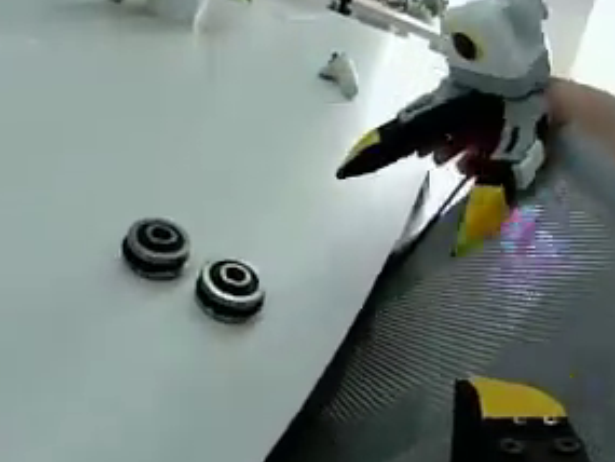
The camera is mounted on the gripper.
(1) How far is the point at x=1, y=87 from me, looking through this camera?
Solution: About 420 millimeters.
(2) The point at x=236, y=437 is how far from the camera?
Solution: About 213 millimeters.
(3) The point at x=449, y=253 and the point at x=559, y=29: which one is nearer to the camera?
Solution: The point at x=449, y=253.
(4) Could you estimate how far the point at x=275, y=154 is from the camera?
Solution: About 521 millimeters.
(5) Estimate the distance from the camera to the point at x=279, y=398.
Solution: About 244 millimeters.
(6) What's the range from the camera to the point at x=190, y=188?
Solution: About 392 millimeters.
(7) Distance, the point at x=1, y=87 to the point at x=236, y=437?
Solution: About 463 millimeters.
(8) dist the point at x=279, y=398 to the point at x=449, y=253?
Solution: About 197 millimeters.
